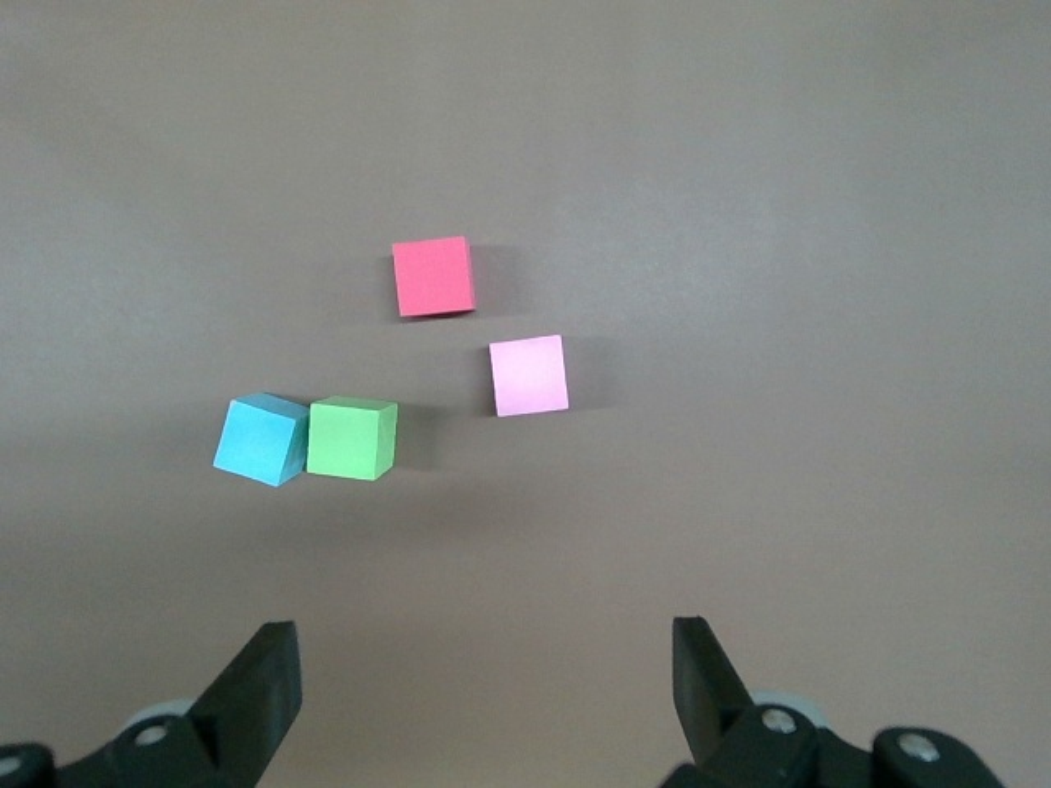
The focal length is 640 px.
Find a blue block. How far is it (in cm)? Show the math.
Position in the image: (265, 430)
Edge pixels: (223, 427), (305, 449)
Span in the image = sqrt((305 - 223)^2 + (449 - 427)^2) = 85 px
Physical span ≈ 6.9 cm
Depth = focal length * physical span / span in the image = 640 * 6.9 / 85 = 52.0 cm
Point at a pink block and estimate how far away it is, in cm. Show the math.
Position in the image: (432, 270)
Edge pixels: (430, 241), (437, 314)
Span in the image = sqrt((437 - 430)^2 + (314 - 241)^2) = 73 px
Physical span ≈ 6.0 cm
Depth = focal length * physical span / span in the image = 640 * 6.0 / 73 = 52.6 cm
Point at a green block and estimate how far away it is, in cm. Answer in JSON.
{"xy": [352, 430], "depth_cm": 52.9}
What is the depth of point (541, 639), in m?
0.610
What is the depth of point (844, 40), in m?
0.545
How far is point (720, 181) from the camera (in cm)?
56.1
